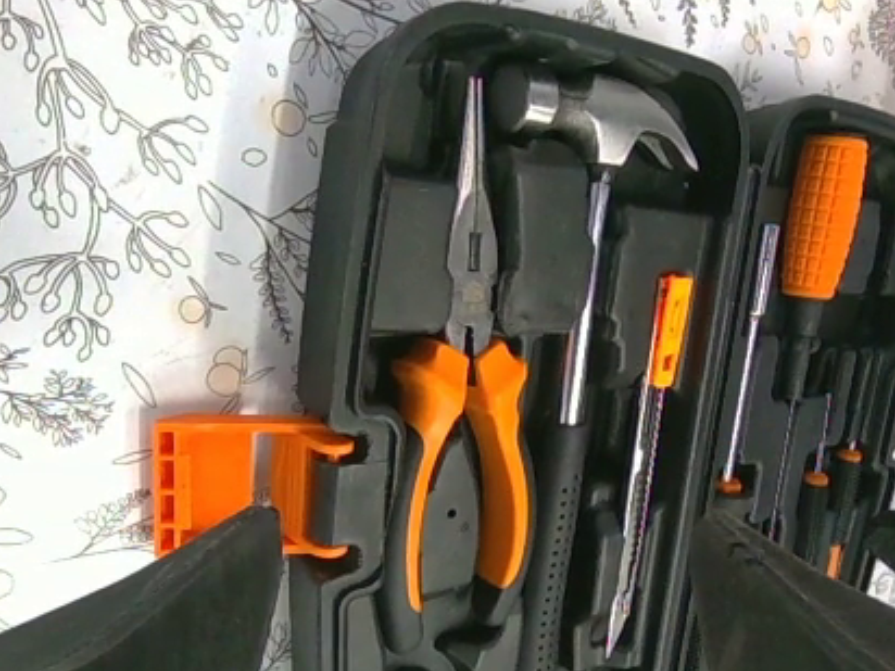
Q1. Which way do you tap the fat orange handle at (x=828, y=194), right or left in this view, to close the gap between it and the thick orange handle at (x=500, y=374)?
A1. left

Q2. Sweeping the thick orange handle at (x=500, y=374) closer to the fat orange handle at (x=828, y=194): fingers go on which side of the thick orange handle at (x=500, y=374), left or right, in the camera view?
A2. left

